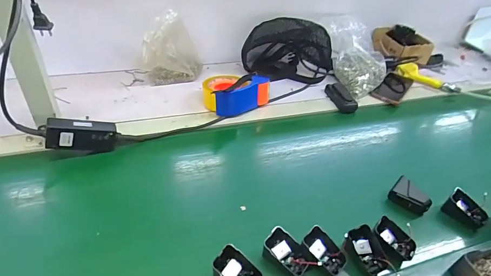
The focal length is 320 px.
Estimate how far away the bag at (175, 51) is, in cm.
80.5
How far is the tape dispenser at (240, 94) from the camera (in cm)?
77.5
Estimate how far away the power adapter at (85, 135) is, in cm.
60.2
